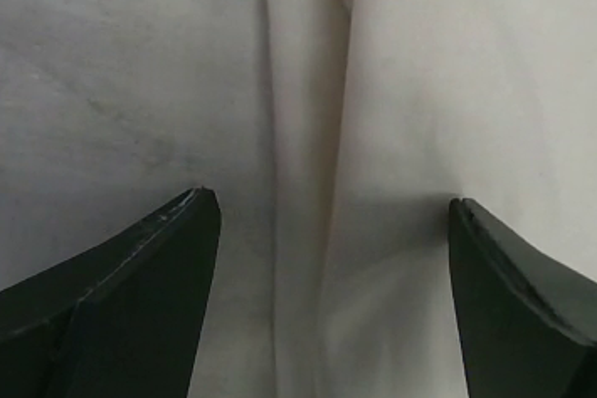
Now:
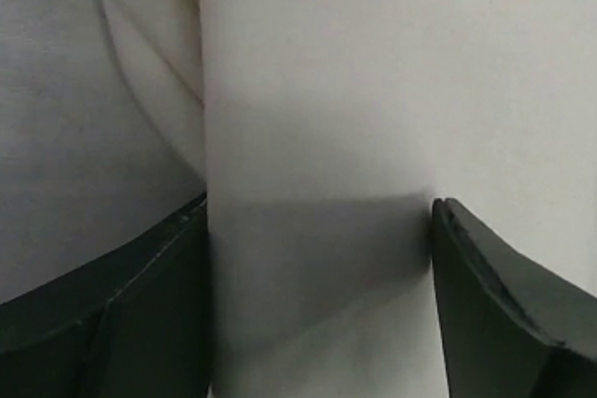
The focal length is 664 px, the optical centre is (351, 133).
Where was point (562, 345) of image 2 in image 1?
on the gripper
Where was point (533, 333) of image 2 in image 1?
on the gripper
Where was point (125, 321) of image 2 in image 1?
on the gripper
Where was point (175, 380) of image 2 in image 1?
on the gripper
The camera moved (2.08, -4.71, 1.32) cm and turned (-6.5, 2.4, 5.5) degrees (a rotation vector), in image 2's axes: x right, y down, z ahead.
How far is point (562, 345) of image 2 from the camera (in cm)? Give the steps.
Same point in image 1: it moves with the camera, so can't triangulate
Estimated depth ≈ 6.7 cm
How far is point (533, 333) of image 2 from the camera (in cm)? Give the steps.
Same point in image 1: it moves with the camera, so can't triangulate
Estimated depth ≈ 7.3 cm
